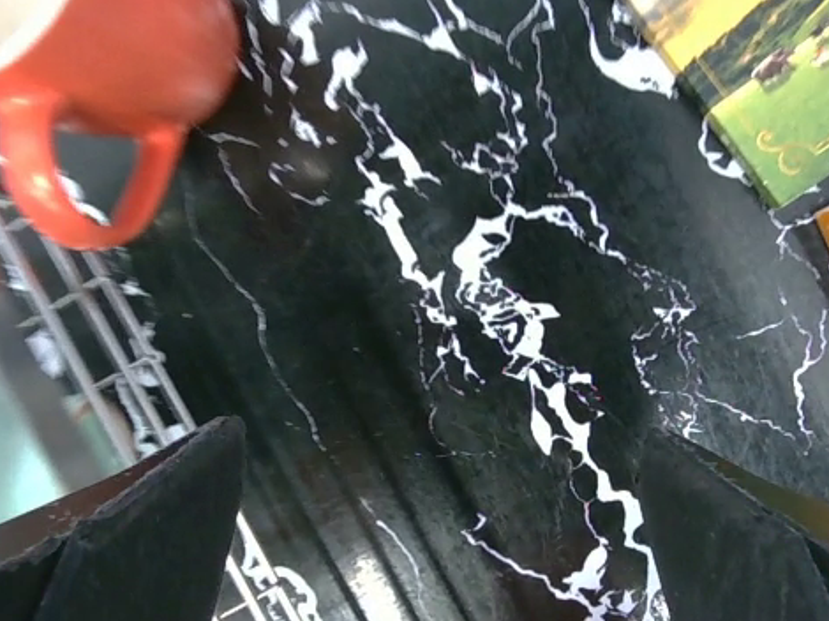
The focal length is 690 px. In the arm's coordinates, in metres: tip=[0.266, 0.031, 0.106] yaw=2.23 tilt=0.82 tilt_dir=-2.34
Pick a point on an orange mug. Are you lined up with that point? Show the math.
Orange mug: pixel (80, 27)
Where the gripper would land if lowered straight down: (480, 390)
Error right in the image ≈ -0.080 m
Error up in the image ≈ 0.093 m
Image right, in the arm's axes = (cos(yaw), sin(yaw)) = (cos(2.23), sin(2.23)) = (-0.612, 0.790)
Image up, in the arm's axes = (-sin(yaw), cos(yaw)) = (-0.790, -0.612)
Move = error right × image right + error up × image up = -0.080 × (-0.612, 0.790) + 0.093 × (-0.790, -0.612) = (-0.025, -0.120) m
New position = tip + move = (0.266, 0.031) + (-0.025, -0.120) = (0.241, -0.089) m
Length of the move = √((-0.025)² + (-0.120)²) = 0.123 m
Lined up (within 0.02 m)? 0.123 ≥ 0.02, so no
